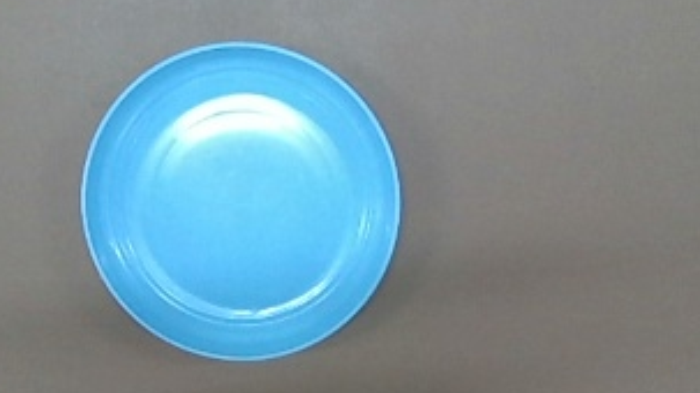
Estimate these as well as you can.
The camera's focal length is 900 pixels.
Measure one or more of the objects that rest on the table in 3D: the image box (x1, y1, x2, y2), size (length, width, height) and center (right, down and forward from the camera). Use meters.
blue plate: [81, 44, 400, 361]; [0.193, 0.192, 0.020]; [-0.069, 0.006, 0.572] m

